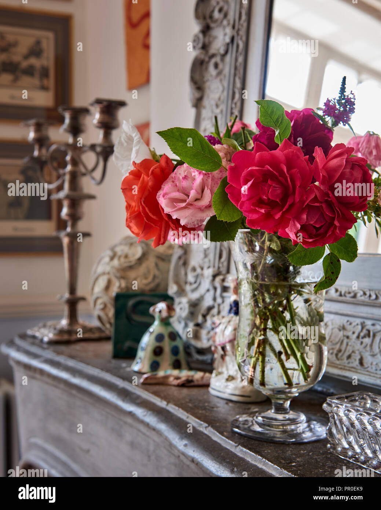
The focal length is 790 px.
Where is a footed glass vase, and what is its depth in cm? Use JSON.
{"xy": [278, 336], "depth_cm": 88.4}
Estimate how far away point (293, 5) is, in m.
1.101
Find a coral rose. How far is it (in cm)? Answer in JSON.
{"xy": [147, 201], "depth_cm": 82.2}
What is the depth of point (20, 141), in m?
2.013
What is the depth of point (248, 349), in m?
0.910
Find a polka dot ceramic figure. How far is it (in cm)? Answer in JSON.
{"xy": [160, 343], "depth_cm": 117.1}
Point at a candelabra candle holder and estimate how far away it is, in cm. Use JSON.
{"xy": [73, 201], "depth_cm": 148.2}
